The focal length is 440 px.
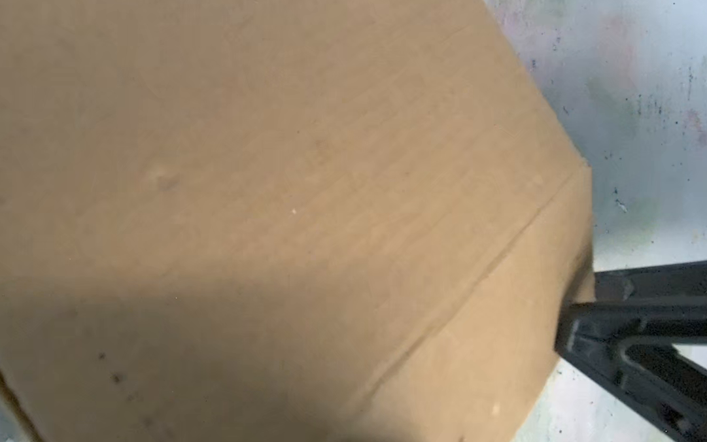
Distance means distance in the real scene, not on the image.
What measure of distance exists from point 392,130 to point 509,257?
41mm

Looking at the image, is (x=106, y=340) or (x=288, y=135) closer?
(x=106, y=340)

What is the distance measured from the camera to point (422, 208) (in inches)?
4.07

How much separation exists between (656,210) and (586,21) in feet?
0.40

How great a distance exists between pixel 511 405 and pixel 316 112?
8.6cm

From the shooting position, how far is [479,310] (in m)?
0.11

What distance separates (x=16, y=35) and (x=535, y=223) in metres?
0.12

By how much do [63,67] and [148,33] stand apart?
0.02 m

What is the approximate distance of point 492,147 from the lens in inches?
4.80

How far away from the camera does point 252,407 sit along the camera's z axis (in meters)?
0.07

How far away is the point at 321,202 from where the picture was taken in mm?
90

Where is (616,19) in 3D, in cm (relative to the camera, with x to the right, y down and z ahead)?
(15.5, -11.4, 31.4)

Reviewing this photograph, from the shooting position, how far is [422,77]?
11.7 cm

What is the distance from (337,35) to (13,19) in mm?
67

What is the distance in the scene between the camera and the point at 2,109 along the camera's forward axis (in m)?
0.07

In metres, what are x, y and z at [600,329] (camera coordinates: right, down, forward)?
(0.066, 0.029, 0.137)

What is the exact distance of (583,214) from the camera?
0.14m

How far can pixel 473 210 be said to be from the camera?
0.11 metres

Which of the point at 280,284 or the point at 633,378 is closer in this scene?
the point at 280,284

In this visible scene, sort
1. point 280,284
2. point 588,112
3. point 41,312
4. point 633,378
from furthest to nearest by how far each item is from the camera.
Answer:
point 588,112
point 633,378
point 280,284
point 41,312

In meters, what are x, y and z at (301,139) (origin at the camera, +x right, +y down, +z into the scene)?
(-0.012, -0.015, 0.092)

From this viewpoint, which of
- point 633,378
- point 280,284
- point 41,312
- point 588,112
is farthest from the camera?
point 588,112

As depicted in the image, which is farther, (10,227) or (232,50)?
(232,50)
